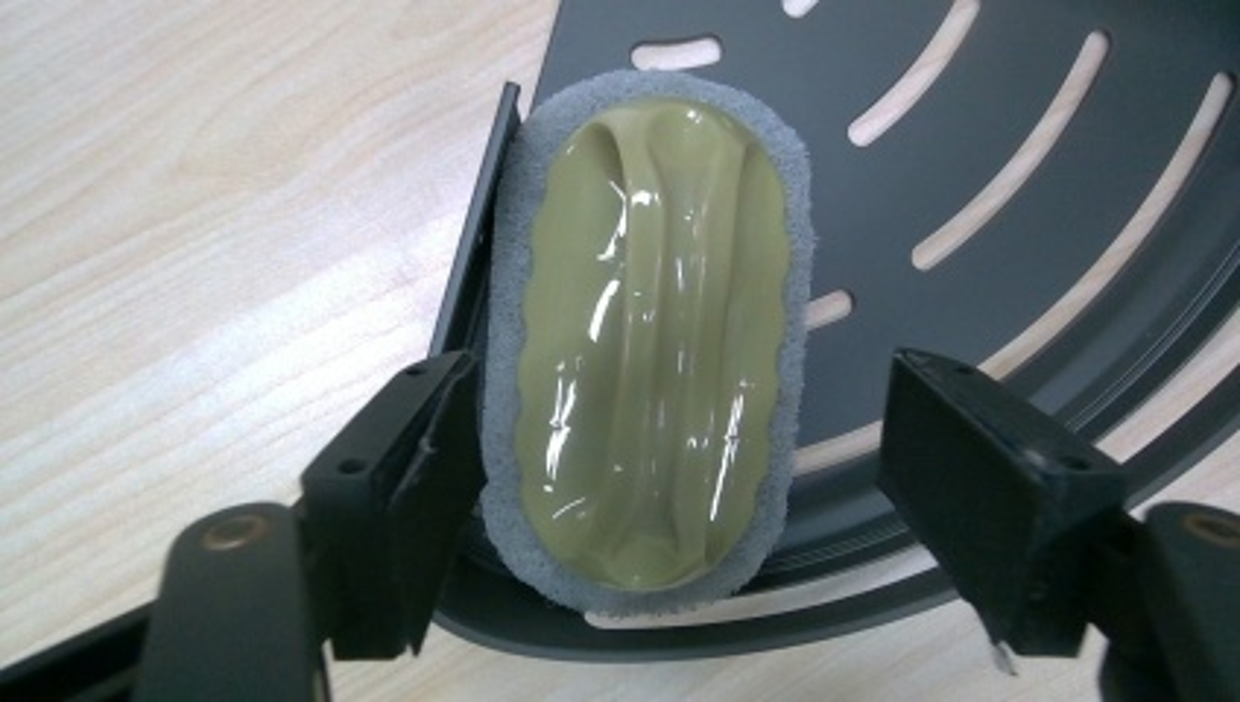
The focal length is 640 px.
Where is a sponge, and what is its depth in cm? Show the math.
Location: (586, 577)
Endpoints: (628, 613), (664, 73)
Apparent size = √((664 - 628)² + (613 - 73)²) = 541 px
Actual size ≈ 13.7 cm
Distance from the camera = focal length · actual size / apparent size = 640 · 13.7 / 541 = 16.2 cm
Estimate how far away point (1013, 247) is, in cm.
18.7
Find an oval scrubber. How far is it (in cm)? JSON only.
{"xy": [656, 238], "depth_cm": 13.9}
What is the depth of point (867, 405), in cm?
18.7
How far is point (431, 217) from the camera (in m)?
0.18
